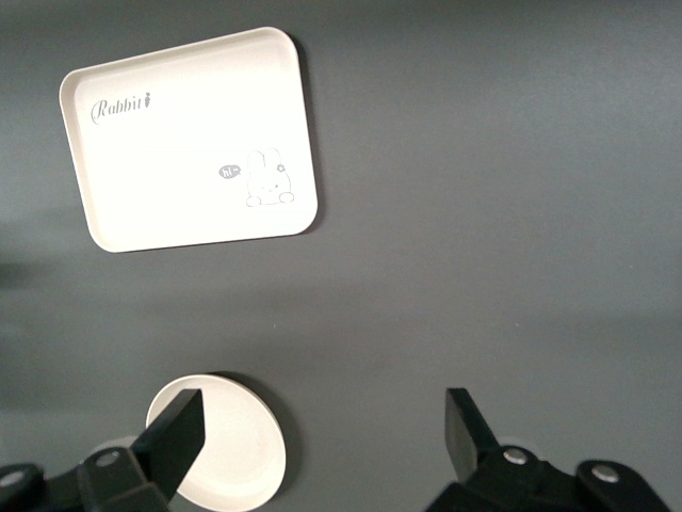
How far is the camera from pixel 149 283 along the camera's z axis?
534mm

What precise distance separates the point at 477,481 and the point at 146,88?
531mm

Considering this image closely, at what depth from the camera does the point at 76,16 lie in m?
0.485

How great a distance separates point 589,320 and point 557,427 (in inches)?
5.10

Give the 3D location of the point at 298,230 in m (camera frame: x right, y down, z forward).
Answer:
(-0.051, -0.030, 0.472)

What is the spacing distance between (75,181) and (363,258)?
387mm

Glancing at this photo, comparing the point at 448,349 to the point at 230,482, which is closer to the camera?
the point at 448,349

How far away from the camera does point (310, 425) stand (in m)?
0.526

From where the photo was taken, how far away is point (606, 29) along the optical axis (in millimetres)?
380

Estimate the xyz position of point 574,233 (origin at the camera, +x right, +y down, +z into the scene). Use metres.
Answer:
(0.236, -0.025, 0.419)

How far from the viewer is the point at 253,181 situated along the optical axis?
0.477 meters

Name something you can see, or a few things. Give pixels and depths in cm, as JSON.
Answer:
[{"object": "plate", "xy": [229, 443], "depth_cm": 55.2}]

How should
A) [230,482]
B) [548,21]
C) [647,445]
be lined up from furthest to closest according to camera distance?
[230,482]
[647,445]
[548,21]

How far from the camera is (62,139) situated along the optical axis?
52.0 cm

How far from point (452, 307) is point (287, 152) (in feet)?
0.832

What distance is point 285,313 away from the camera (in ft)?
1.650

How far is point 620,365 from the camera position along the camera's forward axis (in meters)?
0.435

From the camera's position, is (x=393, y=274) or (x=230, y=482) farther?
(x=230, y=482)
